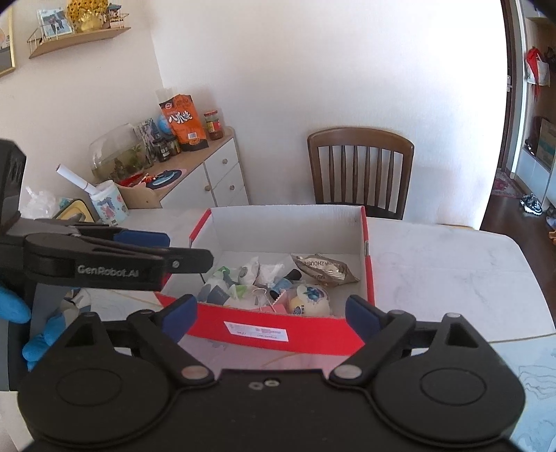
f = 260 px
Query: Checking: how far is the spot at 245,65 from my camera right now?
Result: about 94.8 centimetres
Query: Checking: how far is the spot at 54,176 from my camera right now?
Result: about 61.0 centimetres
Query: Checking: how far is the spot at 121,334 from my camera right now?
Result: about 7.7 centimetres
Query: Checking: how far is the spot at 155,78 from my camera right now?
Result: about 102.1 centimetres
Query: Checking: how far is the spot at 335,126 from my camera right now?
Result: about 102.9 centimetres
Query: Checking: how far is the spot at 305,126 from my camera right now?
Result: about 107.1 centimetres
